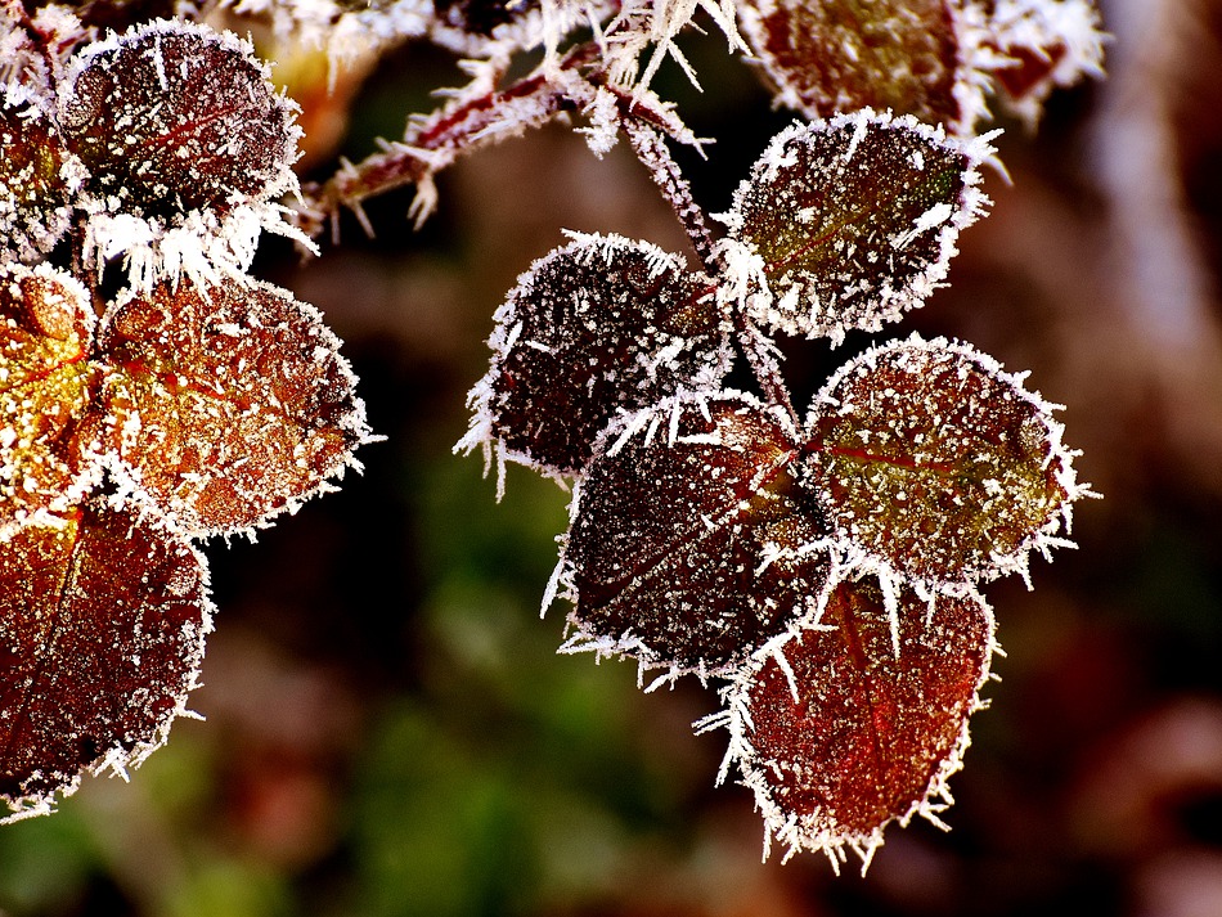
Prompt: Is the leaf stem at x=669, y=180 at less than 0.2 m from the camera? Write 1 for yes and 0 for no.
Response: 1

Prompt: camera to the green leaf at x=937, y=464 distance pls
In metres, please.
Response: 0.087 m.

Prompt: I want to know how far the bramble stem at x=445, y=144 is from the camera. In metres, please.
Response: 0.102 m.

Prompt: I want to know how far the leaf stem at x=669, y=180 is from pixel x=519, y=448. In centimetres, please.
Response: They're about 1.9 cm apart.

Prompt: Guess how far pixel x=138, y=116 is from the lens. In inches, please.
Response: Maybe 3.3 in.

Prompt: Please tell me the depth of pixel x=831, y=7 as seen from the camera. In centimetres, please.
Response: Maybe 9.7 cm.

